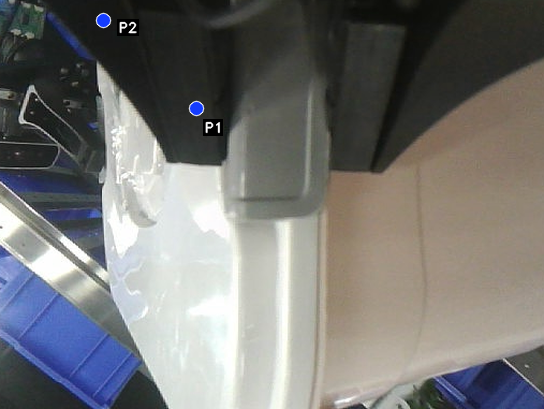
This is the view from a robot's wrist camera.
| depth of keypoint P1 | 3.7 inches. |
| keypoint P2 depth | 2.9 inches. |
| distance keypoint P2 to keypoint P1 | 0.9 inches. |
